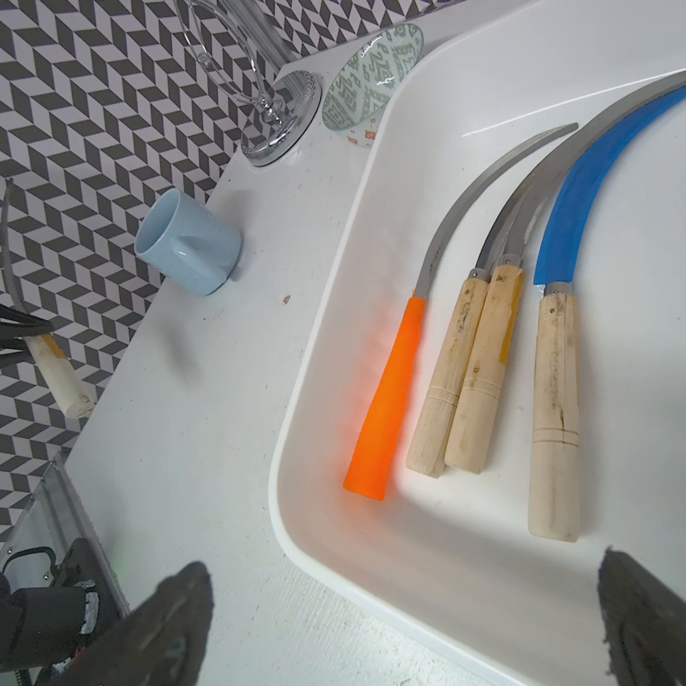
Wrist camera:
A shout from the camera bounces off each object. Which of the grey-bladed sickle located at (552, 134) or the blue-bladed sickle located at (555, 470) sends its echo back slower?
The grey-bladed sickle.
To stop the orange-handled sickle located at (377, 444) from being pushed sideways into the blue-bladed sickle located at (555, 470), which side of the orange-handled sickle located at (377, 444) should a stopper go on, right or left, as the camera sees it?
Right.
If the image were rotated 90 degrees counterclockwise, would the blue-bladed sickle located at (555, 470) be below or above the orange-handled sickle located at (377, 444)?
Above.
If a robot cleared objects in order of distance from the camera, nearest first, would the blue-bladed sickle located at (555, 470) be cleared before the grey-bladed sickle located at (552, 134)?
Yes.
